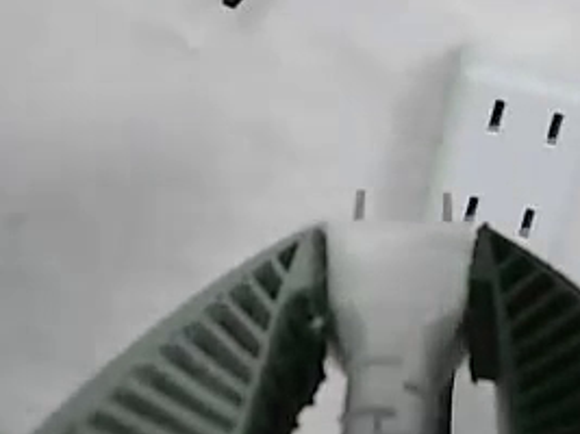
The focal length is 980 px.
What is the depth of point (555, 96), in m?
0.21
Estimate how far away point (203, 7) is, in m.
0.21
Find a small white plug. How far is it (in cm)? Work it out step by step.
Position in the image: (396, 276)
Endpoints: (341, 361), (458, 363)
Span in the image = √((458 − 341)² + (363 − 361)²) = 117 px
Actual span ≈ 1.5 cm
Distance from the camera = focal length × actual span / span in the image = 980 × 1.5 / 117 = 12.6 cm
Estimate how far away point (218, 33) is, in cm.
20.8
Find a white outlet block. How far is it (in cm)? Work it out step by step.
Position in the image: (522, 131)
Endpoints: (444, 132), (578, 176)
Span in the image = √((578 − 444)² + (176 − 132)²) = 141 px
Actual span ≈ 3.2 cm
Distance from the camera = focal length × actual span / span in the image = 980 × 3.2 / 141 = 22.2 cm
